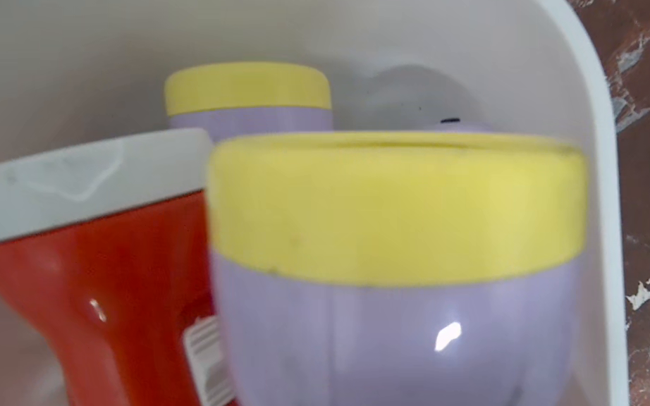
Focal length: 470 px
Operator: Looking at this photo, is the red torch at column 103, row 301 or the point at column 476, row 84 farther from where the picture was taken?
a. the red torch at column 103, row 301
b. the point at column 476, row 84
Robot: b
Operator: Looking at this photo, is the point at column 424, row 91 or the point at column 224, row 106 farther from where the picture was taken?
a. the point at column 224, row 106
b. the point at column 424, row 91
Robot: b
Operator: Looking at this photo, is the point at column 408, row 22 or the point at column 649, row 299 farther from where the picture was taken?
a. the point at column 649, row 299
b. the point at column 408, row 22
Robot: a
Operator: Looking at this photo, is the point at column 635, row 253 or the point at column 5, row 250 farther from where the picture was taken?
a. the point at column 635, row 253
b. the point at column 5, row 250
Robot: a
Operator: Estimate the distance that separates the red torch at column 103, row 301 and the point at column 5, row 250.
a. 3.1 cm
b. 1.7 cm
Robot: b
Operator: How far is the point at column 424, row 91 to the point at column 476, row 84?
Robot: 2.3 cm
